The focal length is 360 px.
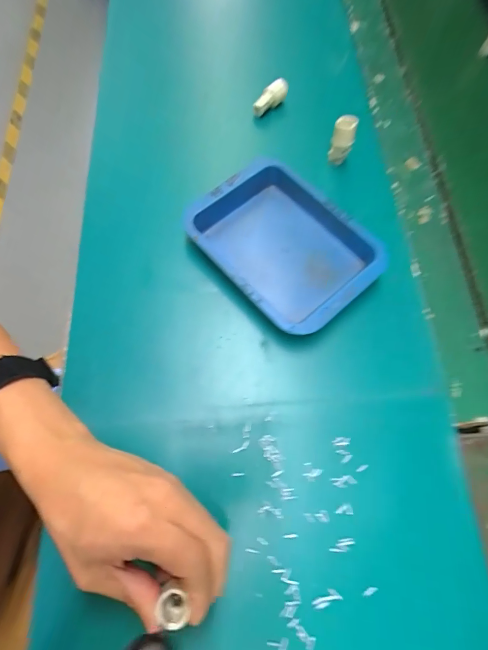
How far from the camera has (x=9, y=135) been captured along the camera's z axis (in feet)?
4.09

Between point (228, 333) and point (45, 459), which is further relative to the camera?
point (228, 333)

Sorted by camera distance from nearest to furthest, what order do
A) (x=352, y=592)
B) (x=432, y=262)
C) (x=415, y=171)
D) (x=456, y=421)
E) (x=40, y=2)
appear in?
(x=352, y=592) < (x=456, y=421) < (x=432, y=262) < (x=415, y=171) < (x=40, y=2)

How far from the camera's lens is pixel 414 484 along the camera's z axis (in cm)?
26.6

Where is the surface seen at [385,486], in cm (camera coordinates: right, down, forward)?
(10.5, 12.0, 26.5)

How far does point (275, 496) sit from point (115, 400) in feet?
0.46

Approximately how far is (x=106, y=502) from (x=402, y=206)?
0.35m

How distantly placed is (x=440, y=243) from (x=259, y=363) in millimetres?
208

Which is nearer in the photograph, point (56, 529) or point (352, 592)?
point (56, 529)

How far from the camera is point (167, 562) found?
192mm

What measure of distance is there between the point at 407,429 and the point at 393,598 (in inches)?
4.40

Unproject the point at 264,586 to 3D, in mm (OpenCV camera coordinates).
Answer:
(14, 176, 240)

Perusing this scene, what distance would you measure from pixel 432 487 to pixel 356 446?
0.200 feet

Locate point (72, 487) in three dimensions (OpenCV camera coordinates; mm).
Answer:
(-102, 96, 213)

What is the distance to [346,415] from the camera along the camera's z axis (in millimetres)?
279

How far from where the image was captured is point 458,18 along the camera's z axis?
78.2 cm

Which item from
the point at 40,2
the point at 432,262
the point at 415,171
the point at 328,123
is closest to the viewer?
the point at 432,262

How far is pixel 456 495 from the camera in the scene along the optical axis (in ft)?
0.86

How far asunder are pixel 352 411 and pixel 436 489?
80 mm

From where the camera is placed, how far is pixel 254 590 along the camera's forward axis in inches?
9.42

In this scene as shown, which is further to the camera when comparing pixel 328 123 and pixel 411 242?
pixel 328 123

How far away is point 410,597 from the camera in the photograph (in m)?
0.24

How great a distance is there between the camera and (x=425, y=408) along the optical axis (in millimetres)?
284
